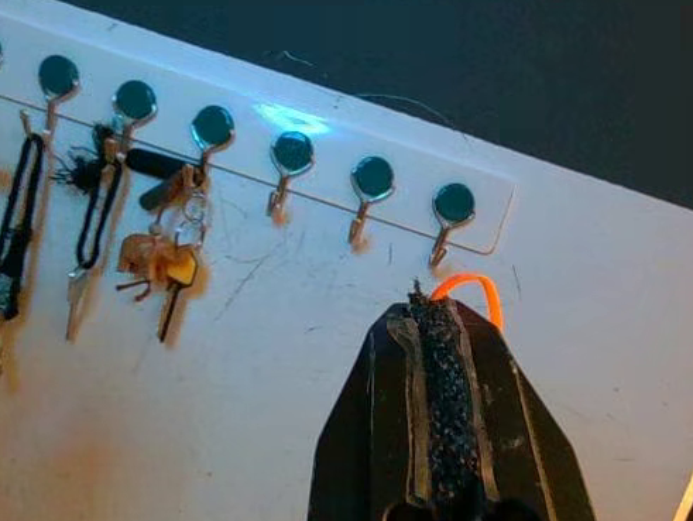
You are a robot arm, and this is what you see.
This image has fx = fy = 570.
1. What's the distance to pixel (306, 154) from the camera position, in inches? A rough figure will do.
About 8 in.
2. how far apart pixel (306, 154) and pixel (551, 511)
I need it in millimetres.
About 150 mm.
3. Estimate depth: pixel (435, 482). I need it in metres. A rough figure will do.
About 0.07 m.
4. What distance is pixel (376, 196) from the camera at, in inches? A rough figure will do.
About 8 in.
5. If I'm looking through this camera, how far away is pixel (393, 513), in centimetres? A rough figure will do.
About 7 cm.
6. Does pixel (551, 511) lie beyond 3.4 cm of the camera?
Yes.
